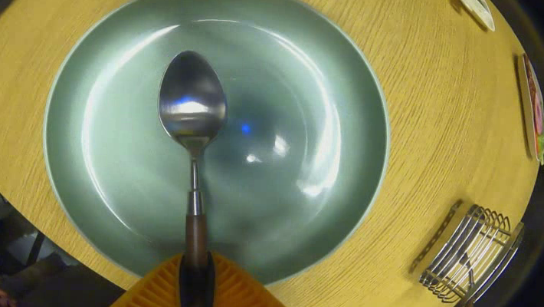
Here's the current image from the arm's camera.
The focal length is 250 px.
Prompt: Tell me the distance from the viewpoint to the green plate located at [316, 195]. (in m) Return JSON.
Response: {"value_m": 0.157}

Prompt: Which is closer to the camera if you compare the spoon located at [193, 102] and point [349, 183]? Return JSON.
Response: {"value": "spoon located at [193, 102]"}

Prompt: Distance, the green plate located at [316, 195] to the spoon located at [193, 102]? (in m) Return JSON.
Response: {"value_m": 0.097}

